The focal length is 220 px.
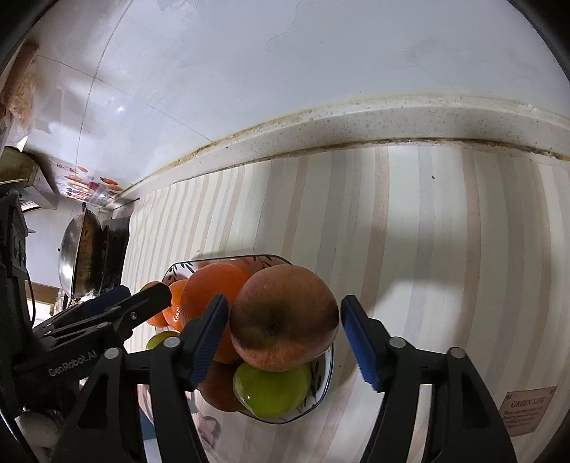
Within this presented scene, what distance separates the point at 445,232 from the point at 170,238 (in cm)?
39.3

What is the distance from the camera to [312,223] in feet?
0.671

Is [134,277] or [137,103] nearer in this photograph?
[137,103]

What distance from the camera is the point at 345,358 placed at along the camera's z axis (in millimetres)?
157

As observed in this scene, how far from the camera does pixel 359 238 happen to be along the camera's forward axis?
0.577 feet

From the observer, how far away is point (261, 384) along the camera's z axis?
0.397 ft

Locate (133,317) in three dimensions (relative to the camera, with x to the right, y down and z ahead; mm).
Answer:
(-93, 47, 108)

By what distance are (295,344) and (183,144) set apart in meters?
0.298

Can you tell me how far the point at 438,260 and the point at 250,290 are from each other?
13.6 cm

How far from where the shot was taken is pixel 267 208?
24.0 cm

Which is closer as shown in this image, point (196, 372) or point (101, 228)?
point (196, 372)

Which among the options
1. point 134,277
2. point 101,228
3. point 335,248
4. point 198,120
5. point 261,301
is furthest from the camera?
point 101,228

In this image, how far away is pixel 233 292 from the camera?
0.155 metres

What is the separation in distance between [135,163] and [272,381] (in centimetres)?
43.6

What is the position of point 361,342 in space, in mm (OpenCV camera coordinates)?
(31, 40, 78)

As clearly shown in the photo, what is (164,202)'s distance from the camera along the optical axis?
1.354ft

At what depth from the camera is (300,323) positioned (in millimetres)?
93

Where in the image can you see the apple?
[284, 317]
